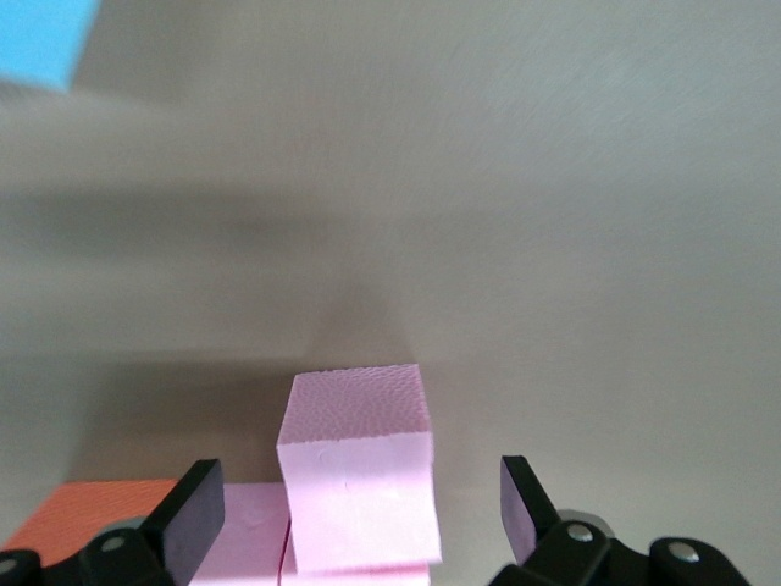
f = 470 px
[INFO] wrist-cam gripper alignment to the pink block @ x=356, y=444 (mm): left: 2, up: 5
